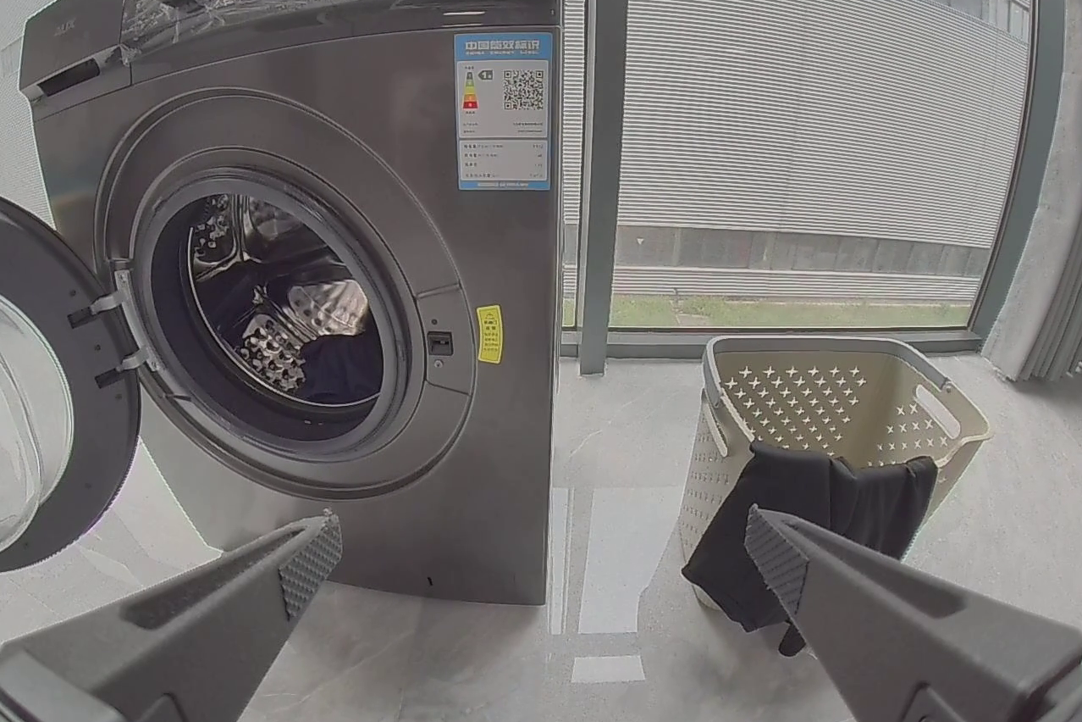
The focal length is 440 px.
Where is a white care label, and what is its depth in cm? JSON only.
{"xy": [504, 71], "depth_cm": 27.7}
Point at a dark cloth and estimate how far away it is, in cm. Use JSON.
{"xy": [876, 505], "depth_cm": 38.8}
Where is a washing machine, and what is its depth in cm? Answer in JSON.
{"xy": [295, 117], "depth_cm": 29.9}
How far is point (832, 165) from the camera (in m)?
1.038
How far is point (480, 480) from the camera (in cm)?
44.4
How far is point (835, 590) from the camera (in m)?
0.062
